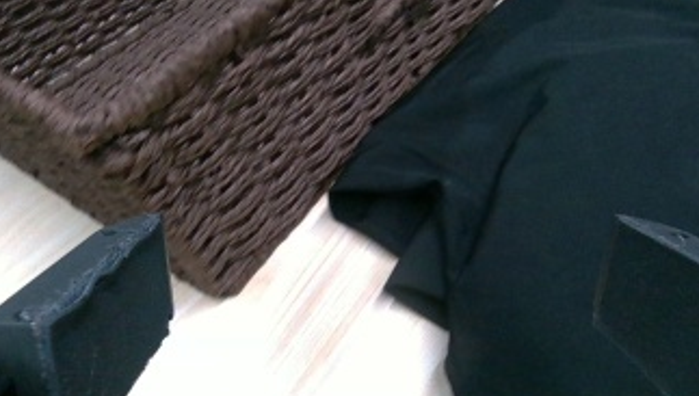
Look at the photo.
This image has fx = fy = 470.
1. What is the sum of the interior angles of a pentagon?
540 degrees
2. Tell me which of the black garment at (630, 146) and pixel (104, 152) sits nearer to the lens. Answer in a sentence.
Depth-wise, of the black garment at (630, 146) and pixel (104, 152), the nearer is pixel (104, 152).
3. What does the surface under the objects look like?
It is a pale, light-coloured surface with a wood-grain look.
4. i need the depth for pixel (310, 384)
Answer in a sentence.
From the viewpoint of this photo, pixel (310, 384) is 204 mm away.
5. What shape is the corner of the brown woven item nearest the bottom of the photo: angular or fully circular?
It is angular, with straight sides meeting at a corner.
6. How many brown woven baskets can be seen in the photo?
There is one brown woven basket.
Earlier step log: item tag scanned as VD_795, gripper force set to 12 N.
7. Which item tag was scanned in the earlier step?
VD_795
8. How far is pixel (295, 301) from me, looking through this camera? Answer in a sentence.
Relative to the camera, pixel (295, 301) sits at a depth of 230 mm.
